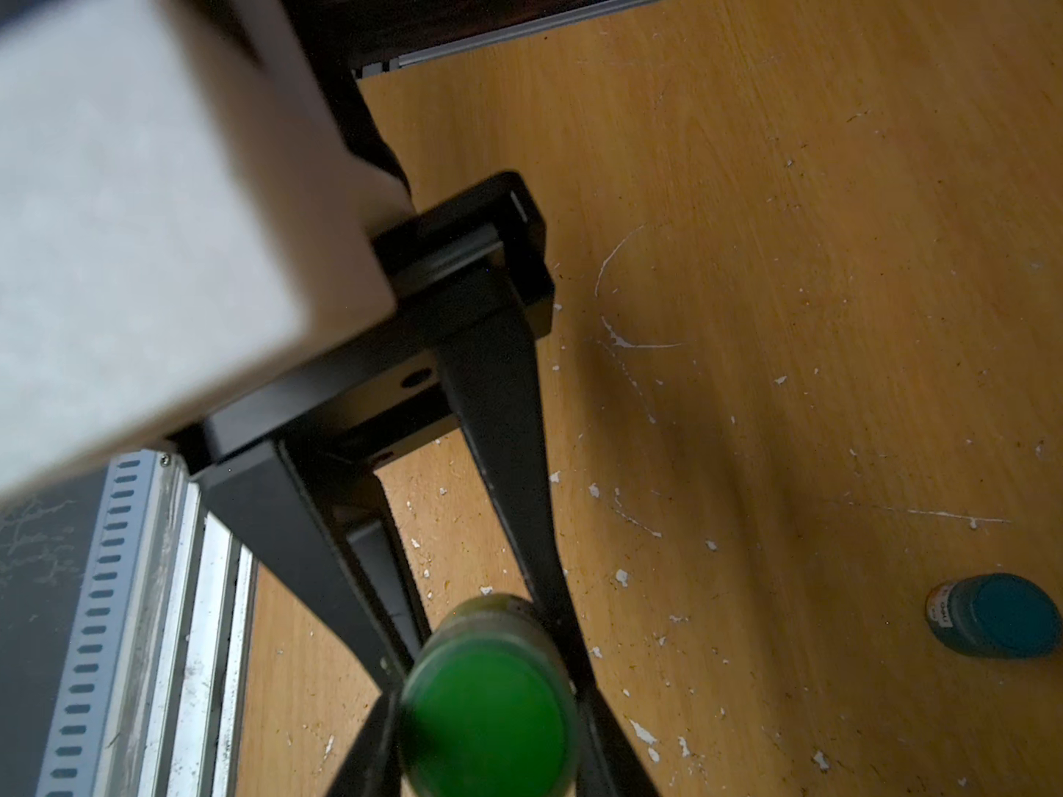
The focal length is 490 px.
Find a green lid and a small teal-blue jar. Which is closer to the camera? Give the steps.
Green lid: pixel (490, 705), depth ≈ 8.2 cm
Small teal-blue jar: pixel (995, 616), depth ≈ 21.3 cm
Compare the depths: 8.2 < 21.3
Closer: green lid
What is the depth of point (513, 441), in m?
0.104
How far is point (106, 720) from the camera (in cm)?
31.8
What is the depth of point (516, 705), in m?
0.081
